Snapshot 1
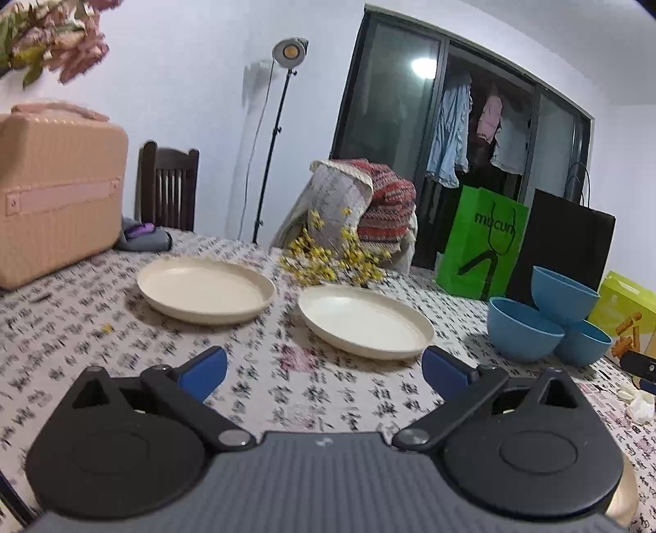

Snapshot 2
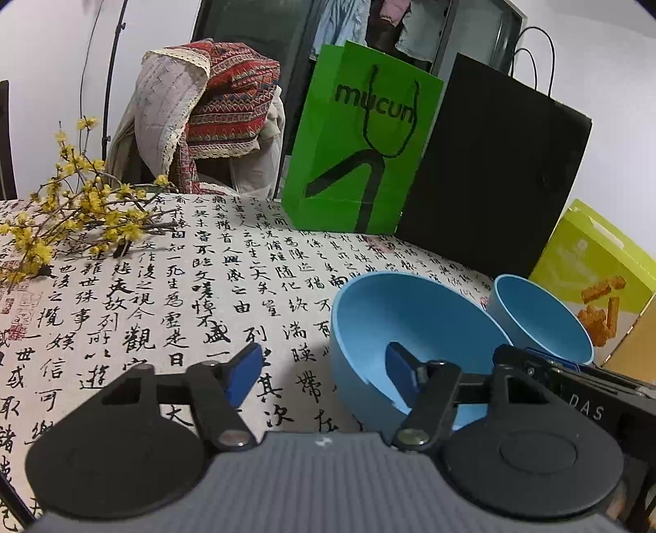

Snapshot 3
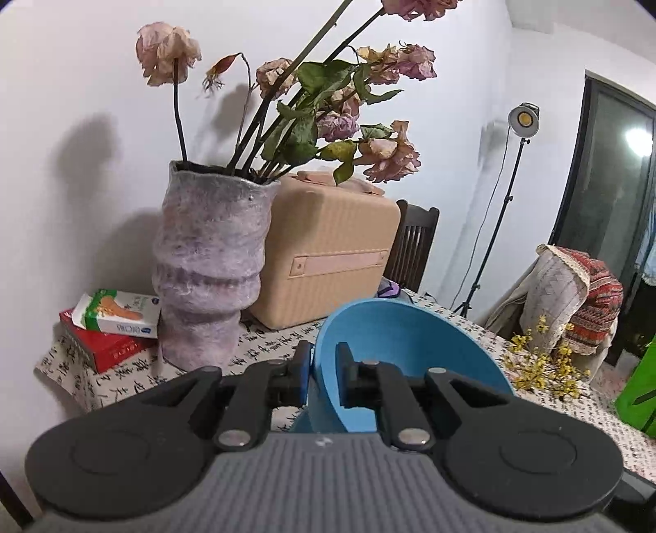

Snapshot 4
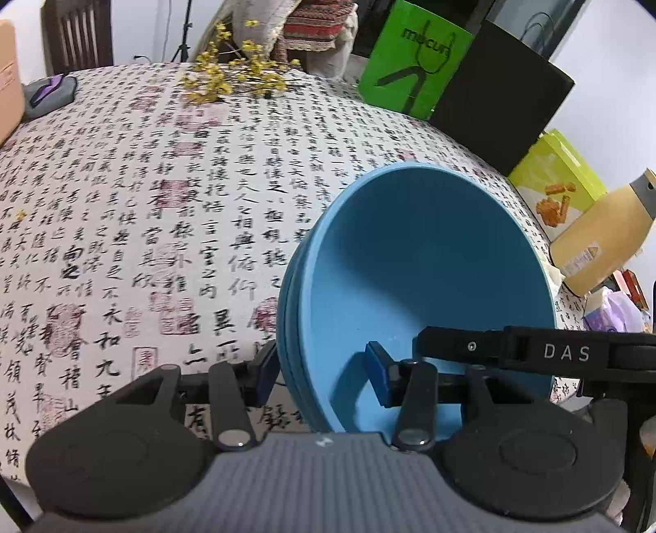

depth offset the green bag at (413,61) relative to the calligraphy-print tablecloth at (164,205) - 23.4 centimeters.
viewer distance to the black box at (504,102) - 56.4 centimeters.
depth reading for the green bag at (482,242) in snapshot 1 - 68.5 centimeters.
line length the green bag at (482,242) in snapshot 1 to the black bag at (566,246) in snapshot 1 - 25.2 centimeters.
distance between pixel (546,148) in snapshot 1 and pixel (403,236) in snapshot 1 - 209.7 centimeters.
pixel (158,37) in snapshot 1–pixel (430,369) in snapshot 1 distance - 103.9 centimeters.
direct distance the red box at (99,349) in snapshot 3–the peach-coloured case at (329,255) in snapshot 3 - 36.2 centimeters.
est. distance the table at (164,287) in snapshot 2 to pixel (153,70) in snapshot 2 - 80.8 centimeters.
